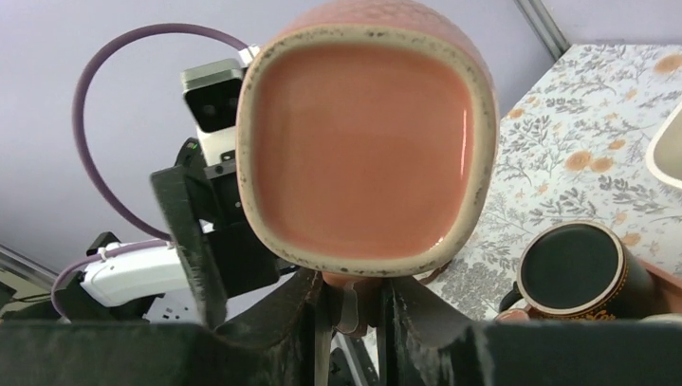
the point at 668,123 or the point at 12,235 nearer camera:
point at 668,123
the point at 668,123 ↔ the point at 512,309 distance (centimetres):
28.1
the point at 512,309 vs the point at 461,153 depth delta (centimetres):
33.9
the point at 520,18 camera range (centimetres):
83.3
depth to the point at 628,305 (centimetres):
34.5
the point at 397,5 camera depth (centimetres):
8.5
